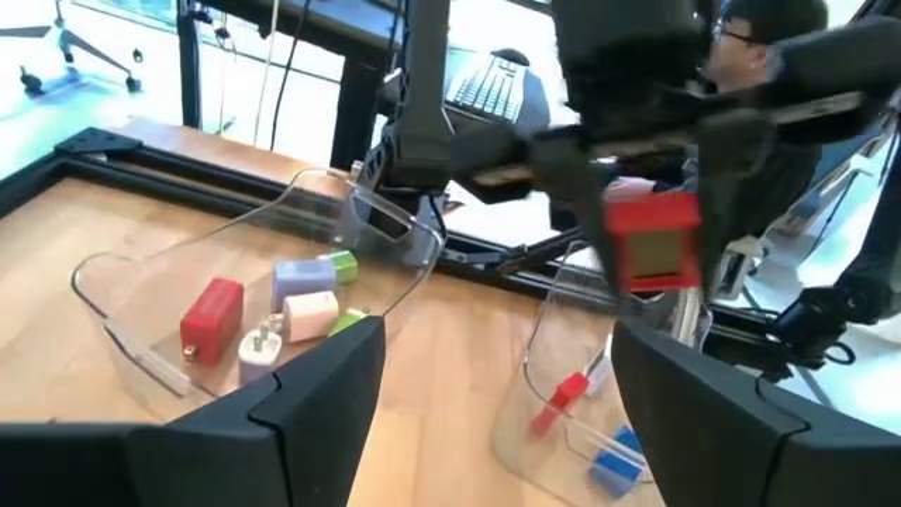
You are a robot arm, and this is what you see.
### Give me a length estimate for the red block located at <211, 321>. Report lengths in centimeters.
Around 7 cm

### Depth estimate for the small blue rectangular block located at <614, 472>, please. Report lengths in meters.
Around 0.38 m

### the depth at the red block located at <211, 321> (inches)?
Around 14 in

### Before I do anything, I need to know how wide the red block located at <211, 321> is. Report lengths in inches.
Around 2 in

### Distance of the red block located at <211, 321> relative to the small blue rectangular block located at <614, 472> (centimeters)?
Around 35 cm

